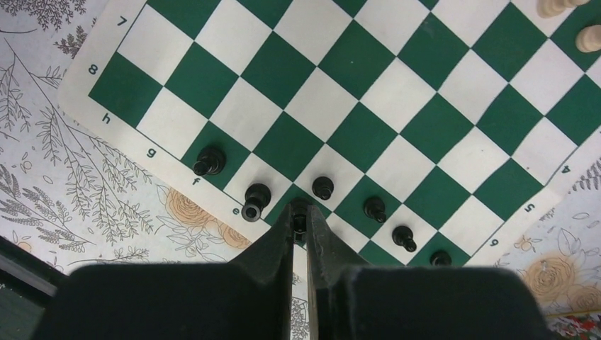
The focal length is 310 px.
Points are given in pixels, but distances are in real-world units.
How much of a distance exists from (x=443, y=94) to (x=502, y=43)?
0.050 metres

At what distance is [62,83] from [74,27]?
3.9 centimetres

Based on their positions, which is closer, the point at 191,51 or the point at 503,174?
the point at 191,51

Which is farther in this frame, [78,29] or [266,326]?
[78,29]

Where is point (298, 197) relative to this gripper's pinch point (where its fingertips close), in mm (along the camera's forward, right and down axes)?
(77, -3, 0)

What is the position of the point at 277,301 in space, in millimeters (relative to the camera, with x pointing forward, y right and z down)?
(47, -4, 20)

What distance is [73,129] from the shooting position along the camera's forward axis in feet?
0.705

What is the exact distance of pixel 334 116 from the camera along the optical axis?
21.4 cm

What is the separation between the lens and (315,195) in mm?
221

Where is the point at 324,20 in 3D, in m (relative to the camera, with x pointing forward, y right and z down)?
(0.199, 0.014, -0.100)

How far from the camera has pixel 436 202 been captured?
23.0 centimetres

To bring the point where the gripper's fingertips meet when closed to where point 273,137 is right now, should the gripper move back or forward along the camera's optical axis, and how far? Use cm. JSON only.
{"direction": "forward", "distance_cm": 6.7}

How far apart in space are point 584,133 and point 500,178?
66mm

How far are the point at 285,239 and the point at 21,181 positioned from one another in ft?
0.781

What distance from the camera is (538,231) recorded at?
238mm

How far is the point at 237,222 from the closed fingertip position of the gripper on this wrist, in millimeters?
97

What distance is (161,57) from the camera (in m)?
0.204

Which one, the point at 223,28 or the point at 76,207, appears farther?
the point at 76,207

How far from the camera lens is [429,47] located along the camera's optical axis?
0.668 ft

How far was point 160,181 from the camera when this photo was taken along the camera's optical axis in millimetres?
225

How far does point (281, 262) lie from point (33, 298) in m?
0.278

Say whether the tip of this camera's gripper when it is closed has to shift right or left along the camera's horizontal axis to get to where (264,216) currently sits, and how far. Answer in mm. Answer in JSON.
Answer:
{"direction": "left", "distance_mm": 29}

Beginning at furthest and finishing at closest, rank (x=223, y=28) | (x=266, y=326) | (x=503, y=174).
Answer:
1. (x=503, y=174)
2. (x=223, y=28)
3. (x=266, y=326)

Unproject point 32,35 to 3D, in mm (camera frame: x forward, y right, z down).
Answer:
(200, -178, -91)

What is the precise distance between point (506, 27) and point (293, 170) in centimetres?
17.3

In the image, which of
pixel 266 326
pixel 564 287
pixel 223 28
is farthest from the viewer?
pixel 564 287

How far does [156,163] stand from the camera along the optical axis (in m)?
0.220
